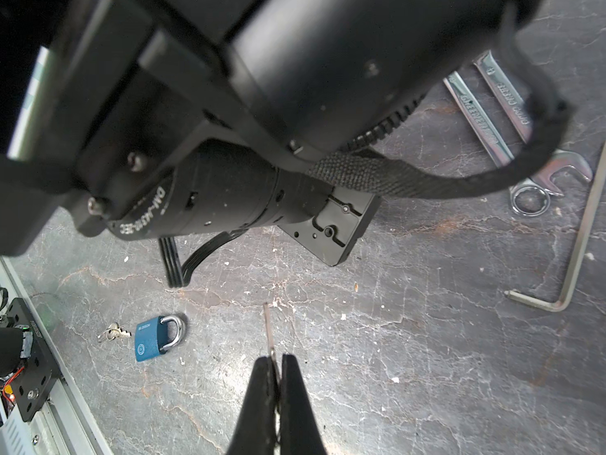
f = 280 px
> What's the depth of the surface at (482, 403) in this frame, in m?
0.189
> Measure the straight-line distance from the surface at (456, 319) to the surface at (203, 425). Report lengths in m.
0.231
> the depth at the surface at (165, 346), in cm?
28.0
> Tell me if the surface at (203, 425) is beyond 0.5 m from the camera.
no
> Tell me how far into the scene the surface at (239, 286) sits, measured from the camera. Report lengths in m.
0.279
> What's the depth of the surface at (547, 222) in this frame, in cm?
20.2
